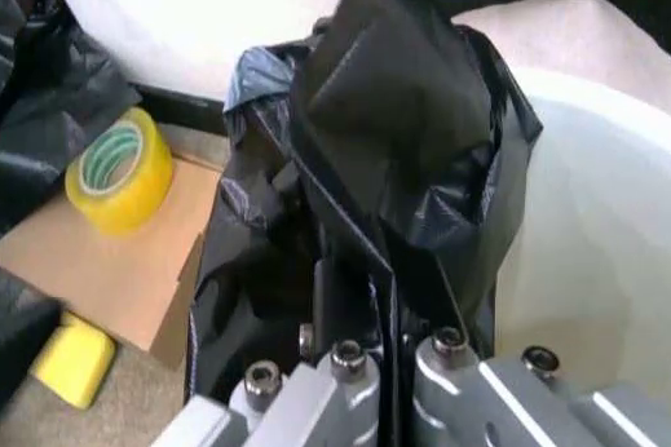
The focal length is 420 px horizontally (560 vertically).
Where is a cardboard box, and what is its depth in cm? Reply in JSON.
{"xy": [129, 283], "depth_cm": 48.6}
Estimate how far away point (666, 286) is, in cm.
20.1
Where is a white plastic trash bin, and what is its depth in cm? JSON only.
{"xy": [621, 270], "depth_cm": 21.9}
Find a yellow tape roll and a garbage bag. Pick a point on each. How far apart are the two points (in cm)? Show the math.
Yellow tape roll: pixel (136, 184), depth: about 49.8 cm
Garbage bag: pixel (420, 173), depth: about 12.4 cm
Offset across the image: about 25.1 cm
Depth offset = 49.8 - 12.4 = 37.4 cm
Total distance = sqrt(offset across the image^2 + depth offset^2) = sqrt(25.1^2 + 37.4^2) = 45.0 cm
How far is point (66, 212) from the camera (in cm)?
54.6
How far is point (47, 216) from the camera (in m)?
0.549
